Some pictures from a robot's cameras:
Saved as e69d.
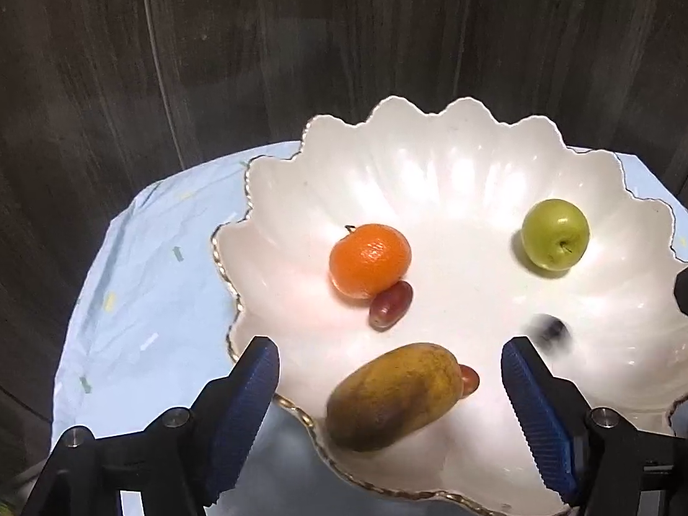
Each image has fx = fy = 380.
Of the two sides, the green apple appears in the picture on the right.
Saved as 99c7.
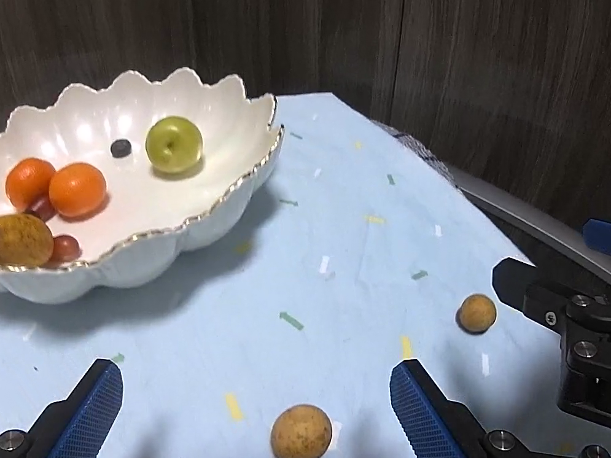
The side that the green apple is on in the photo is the left.
